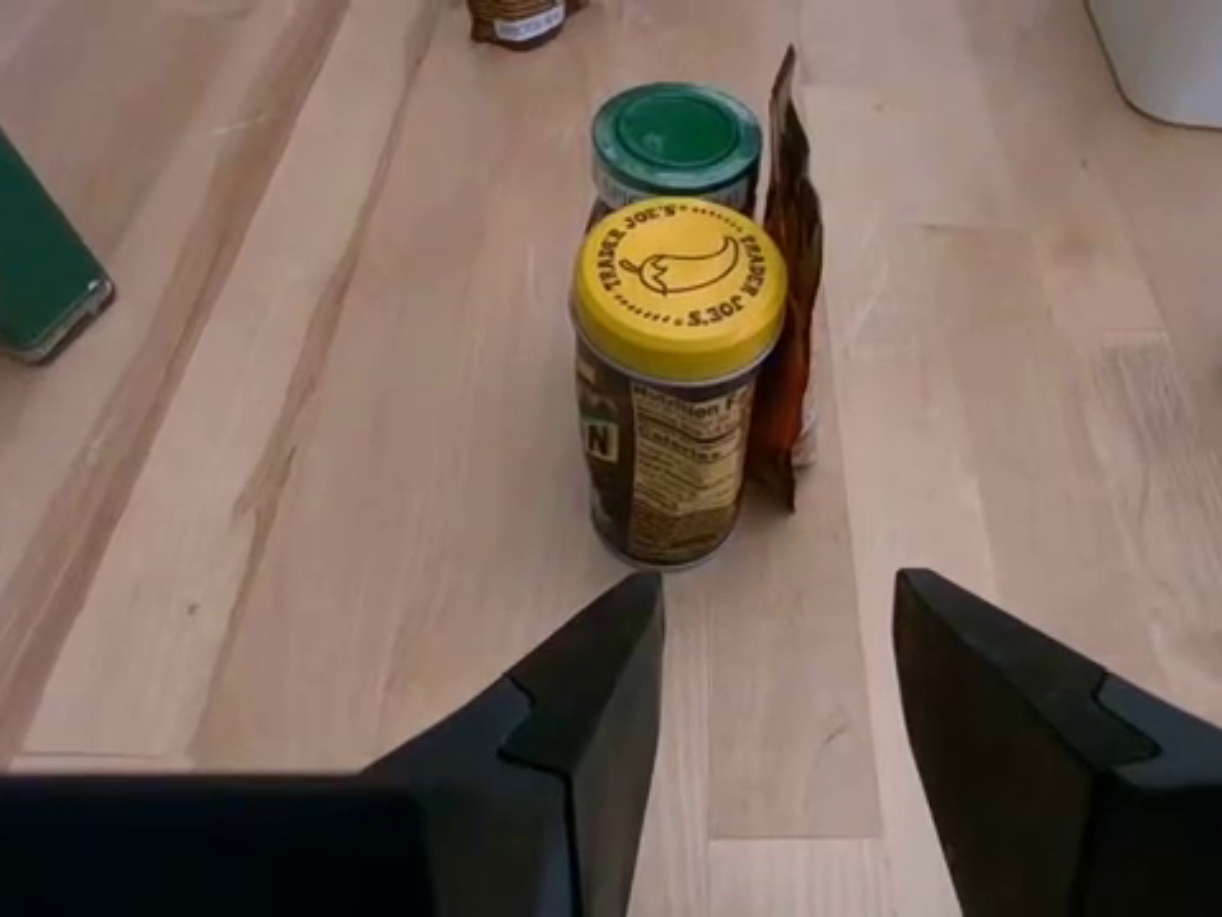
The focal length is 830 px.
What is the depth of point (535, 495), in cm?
27.2
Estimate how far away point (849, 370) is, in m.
0.310
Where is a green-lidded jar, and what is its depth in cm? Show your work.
Position in the image: (675, 138)
Edge pixels: (591, 143), (759, 149)
Size in the image = sqrt((759 - 591)**2 + (149 - 143)**2) = 168 px
True size ~ 4.3 cm
Depth = focal length * true size / size in the image = 830 * 4.3 / 168 = 21.2 cm
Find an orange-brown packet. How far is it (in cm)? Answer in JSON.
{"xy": [795, 352], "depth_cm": 20.5}
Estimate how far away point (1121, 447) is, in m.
0.299
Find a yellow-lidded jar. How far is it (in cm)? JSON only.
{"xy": [675, 383], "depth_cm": 18.2}
